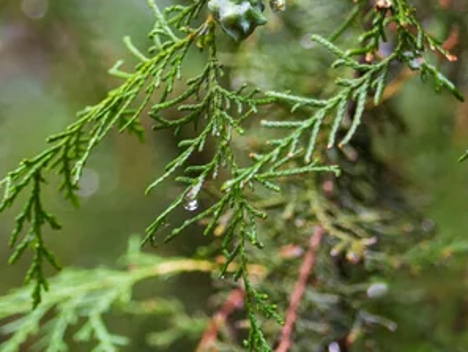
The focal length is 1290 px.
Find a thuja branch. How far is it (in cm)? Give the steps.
Location: (87, 139)
Endpoints: (11, 259), (194, 3)
Apparent span = √((194 − 11)² + (259 − 3)²) = 315 px
Actual span ≈ 7.8 cm
Distance = focal length × actual span / apparent span = 1290 × 7.8 / 315 = 31.9 cm
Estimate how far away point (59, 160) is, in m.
0.327
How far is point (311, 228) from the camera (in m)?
0.395
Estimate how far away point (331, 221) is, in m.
0.388
